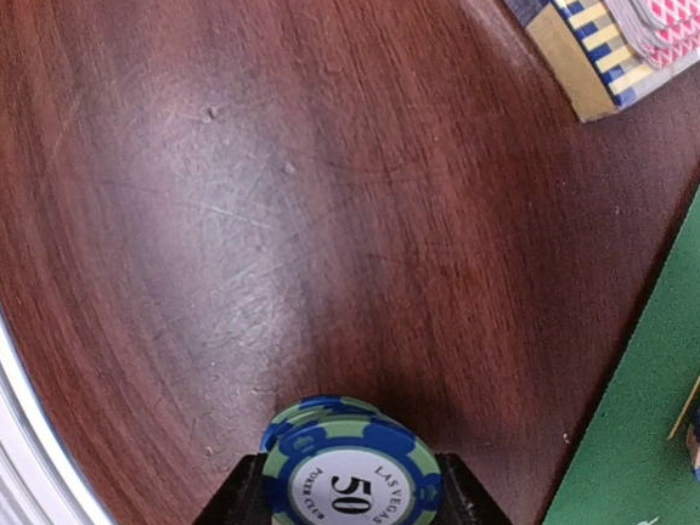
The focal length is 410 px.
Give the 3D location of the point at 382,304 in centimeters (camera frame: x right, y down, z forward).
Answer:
(0.8, 1.0, 9.6)

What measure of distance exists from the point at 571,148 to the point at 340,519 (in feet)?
0.33

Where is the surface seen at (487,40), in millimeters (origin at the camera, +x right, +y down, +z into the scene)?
(33, -52, 84)

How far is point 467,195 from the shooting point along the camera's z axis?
9.1 centimetres

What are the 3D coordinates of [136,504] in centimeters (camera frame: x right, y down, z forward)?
(-7.4, 8.5, 11.4)

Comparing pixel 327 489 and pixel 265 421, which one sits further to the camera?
pixel 265 421

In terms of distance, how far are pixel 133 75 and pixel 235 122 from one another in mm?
33

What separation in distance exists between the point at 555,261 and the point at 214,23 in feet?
0.34

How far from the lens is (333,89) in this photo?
0.09 metres

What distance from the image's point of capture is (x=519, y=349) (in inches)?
3.78

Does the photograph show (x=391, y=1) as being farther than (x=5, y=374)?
No

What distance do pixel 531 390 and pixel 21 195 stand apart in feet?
0.52

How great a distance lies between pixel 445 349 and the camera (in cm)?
9.7

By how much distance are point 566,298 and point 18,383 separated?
0.575ft

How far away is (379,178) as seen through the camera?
0.09m

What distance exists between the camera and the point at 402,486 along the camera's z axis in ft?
0.26

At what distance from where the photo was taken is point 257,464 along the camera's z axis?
81 mm

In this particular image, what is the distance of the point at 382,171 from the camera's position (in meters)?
0.09

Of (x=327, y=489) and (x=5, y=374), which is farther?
(x=5, y=374)

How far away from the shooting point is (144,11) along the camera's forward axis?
87mm

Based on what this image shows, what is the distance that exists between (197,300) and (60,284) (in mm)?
47
